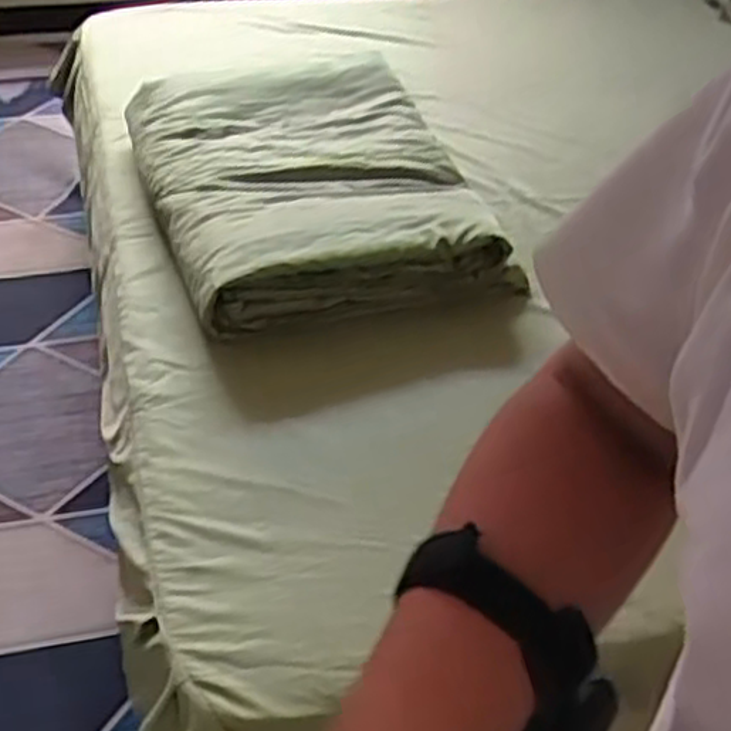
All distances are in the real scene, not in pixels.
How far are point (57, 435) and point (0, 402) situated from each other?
197mm

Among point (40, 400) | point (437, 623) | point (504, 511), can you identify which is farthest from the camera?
point (40, 400)

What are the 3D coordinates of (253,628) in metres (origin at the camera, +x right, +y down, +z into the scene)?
(-0.137, 0.318, 1.200)

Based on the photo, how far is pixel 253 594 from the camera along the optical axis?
1.242 m

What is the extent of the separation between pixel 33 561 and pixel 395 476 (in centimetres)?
83.1

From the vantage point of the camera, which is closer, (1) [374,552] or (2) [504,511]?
(2) [504,511]

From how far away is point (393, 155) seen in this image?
5.950ft

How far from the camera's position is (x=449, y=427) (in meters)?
1.482

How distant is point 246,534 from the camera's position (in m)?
1.319

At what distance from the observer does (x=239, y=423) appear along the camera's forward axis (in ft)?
4.920

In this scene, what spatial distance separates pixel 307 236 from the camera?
160.3 cm

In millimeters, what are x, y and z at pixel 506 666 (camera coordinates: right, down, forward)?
(55, 118, 396)

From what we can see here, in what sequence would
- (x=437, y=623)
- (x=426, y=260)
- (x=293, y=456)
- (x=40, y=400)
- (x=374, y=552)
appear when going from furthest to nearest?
1. (x=40, y=400)
2. (x=426, y=260)
3. (x=293, y=456)
4. (x=374, y=552)
5. (x=437, y=623)

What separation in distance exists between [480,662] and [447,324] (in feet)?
4.268

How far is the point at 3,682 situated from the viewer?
65.32 inches

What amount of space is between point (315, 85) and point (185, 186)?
1.359 feet

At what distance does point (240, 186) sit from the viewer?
5.709 feet

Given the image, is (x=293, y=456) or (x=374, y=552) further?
(x=293, y=456)

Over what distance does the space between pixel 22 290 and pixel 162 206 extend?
100.8 cm

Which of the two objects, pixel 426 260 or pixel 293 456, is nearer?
pixel 293 456

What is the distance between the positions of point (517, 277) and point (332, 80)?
0.625 meters

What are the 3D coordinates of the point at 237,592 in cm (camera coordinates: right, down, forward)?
(-16.1, 28.6, 124.1)

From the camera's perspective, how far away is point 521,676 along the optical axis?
0.399 meters
